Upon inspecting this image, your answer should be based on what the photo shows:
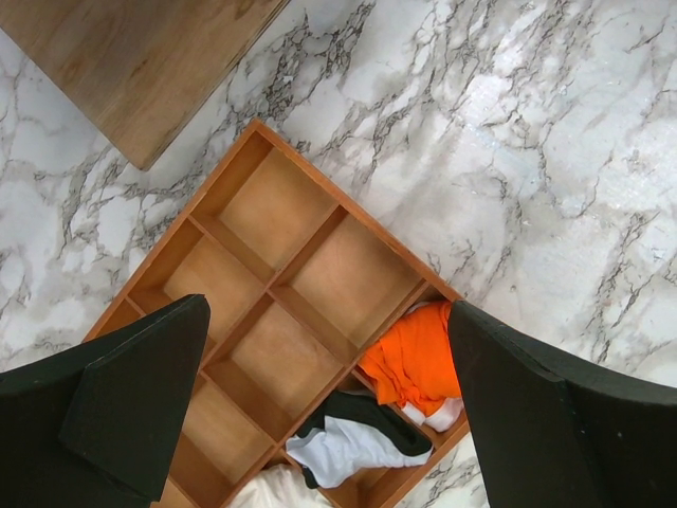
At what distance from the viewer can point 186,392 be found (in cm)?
12.9

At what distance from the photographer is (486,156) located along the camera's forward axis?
1.050ft

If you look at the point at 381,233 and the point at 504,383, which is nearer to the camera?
the point at 504,383

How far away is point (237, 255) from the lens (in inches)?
12.46

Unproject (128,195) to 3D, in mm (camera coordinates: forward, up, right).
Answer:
(375, 58, -194)

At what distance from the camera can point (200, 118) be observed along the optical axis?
36.0cm

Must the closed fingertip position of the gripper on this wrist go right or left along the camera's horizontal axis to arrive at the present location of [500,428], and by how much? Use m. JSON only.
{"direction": "right", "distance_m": 0.045}

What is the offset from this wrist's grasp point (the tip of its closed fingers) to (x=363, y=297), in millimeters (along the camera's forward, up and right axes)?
(188, -13, 24)

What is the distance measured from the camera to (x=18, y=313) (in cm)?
40.1

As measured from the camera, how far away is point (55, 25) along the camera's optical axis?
14.50 inches

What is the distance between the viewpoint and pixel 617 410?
0.057 m

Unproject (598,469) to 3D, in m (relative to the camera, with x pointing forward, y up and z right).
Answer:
(0.062, -0.032, 0.039)

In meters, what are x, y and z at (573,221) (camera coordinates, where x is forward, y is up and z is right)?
(0.310, 0.028, 0.176)

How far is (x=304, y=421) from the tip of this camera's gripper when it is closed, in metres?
0.187

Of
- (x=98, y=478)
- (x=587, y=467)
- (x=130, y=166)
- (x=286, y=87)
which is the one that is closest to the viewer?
(x=587, y=467)

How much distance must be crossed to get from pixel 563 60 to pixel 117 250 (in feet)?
1.328

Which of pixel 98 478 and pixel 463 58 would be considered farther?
pixel 463 58

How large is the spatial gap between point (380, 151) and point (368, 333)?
14.7 centimetres

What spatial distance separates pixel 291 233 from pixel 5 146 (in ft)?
0.985

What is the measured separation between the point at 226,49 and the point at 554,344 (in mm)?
355

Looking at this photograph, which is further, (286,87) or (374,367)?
(286,87)

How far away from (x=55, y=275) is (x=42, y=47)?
0.209 meters

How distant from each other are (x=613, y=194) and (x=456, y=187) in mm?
114

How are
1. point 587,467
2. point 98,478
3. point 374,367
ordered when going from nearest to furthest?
point 587,467, point 98,478, point 374,367

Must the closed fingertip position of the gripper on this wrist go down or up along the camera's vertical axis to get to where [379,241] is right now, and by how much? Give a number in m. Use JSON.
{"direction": "up", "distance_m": 0.032}

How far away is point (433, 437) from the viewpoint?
0.297 m

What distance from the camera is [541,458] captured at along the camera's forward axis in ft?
0.258
